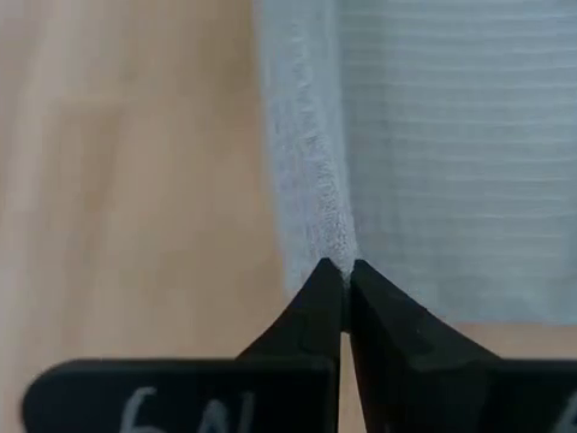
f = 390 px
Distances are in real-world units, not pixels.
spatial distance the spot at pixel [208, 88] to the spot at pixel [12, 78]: 9.6 centimetres
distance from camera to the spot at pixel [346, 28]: 17.2 centimetres
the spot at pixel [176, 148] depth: 17.7 centimetres
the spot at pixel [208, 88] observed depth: 18.0 centimetres
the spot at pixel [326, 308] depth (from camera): 7.4 centimetres
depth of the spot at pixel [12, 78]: 19.2 centimetres
